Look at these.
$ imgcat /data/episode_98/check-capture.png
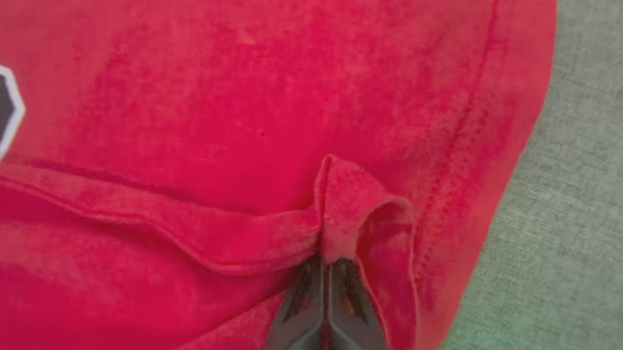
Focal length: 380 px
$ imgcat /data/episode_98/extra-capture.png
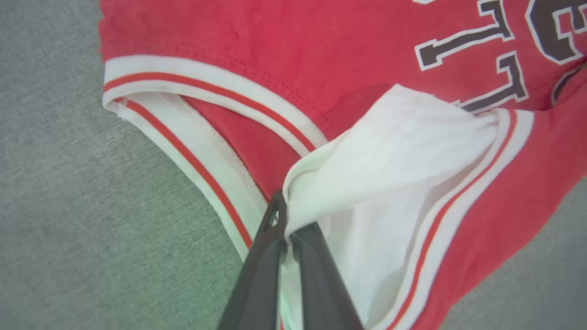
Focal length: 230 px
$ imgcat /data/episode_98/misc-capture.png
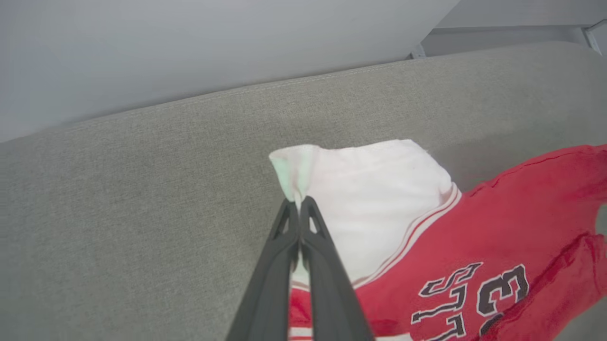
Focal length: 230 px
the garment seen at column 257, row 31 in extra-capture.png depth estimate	112 millimetres
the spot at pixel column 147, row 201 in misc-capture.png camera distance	227 millimetres
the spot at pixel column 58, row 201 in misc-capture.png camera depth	214 millimetres
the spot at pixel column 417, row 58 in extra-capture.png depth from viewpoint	129 millimetres
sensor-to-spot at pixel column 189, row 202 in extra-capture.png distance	121 millimetres
